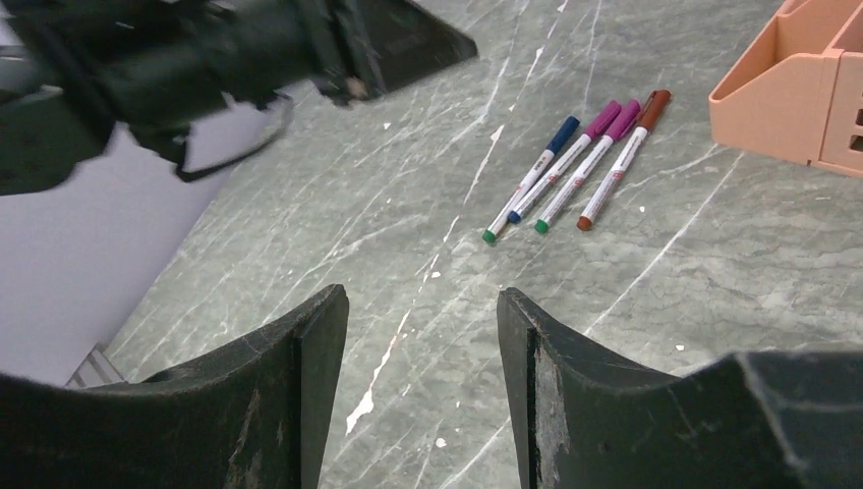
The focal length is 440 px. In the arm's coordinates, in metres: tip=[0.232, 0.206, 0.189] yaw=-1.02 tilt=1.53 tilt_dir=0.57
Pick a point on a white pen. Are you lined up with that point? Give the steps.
White pen: pixel (619, 127)
Spot straight below the gripper: (574, 427)
Error right in the picture ~ 0.084 m
Error up in the picture ~ 0.225 m
Picture right, in the arm's axes = (cos(yaw), sin(yaw)) = (cos(-1.02), sin(-1.02)) = (0.523, -0.852)
Picture up, in the arm's axes = (-sin(yaw), cos(yaw)) = (0.852, 0.523)
Move = error right * picture right + error up * picture up = 0.084 * (0.523, -0.852) + 0.225 * (0.852, 0.523) = (0.236, 0.046) m
Target = tip + move = (0.232, 0.206) + (0.236, 0.046) = (0.468, 0.252) m
Distance to move = sqrt(0.236**2 + 0.046**2) = 0.240 m
Lined up (within 0.02 m)? 0.240 >= 0.02, so no
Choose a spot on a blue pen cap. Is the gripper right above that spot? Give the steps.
Blue pen cap: pixel (570, 124)
Spot straight below the gripper: (574, 427)
Error right in the picture ~ 0.047 m
Error up in the picture ~ 0.252 m
Picture right, in the arm's axes = (cos(yaw), sin(yaw)) = (cos(-1.02), sin(-1.02)) = (0.523, -0.852)
Picture up, in the arm's axes = (-sin(yaw), cos(yaw)) = (0.852, 0.523)
Move = error right * picture right + error up * picture up = 0.047 * (0.523, -0.852) + 0.252 * (0.852, 0.523) = (0.239, 0.092) m
Target = tip + move = (0.232, 0.206) + (0.239, 0.092) = (0.471, 0.298) m
Distance to move = sqrt(0.239**2 + 0.092**2) = 0.256 m
Lined up (within 0.02 m)? 0.256 >= 0.02, so no
